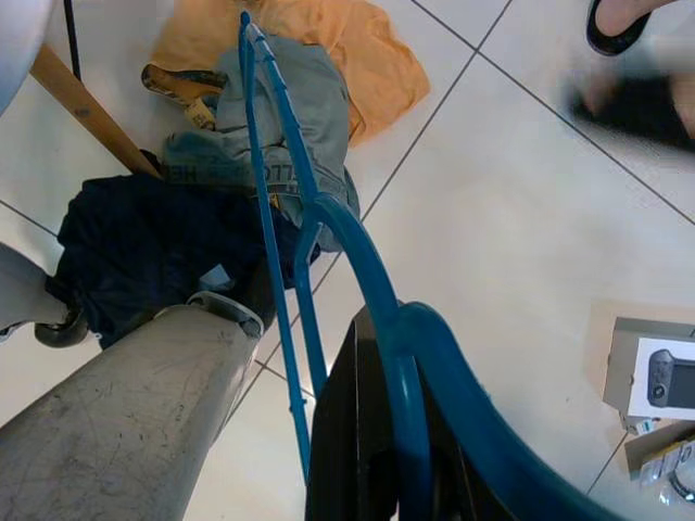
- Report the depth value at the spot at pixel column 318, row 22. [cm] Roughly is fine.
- approx. 62 cm
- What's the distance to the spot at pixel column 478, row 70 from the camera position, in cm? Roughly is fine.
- approx. 67 cm
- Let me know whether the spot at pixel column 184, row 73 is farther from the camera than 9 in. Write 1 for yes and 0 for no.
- 1
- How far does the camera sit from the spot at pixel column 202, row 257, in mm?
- approx. 576 mm
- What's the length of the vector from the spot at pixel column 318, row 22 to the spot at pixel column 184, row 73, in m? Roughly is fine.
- approx. 0.20 m
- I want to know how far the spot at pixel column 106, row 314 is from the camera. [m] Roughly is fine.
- approx. 0.56 m
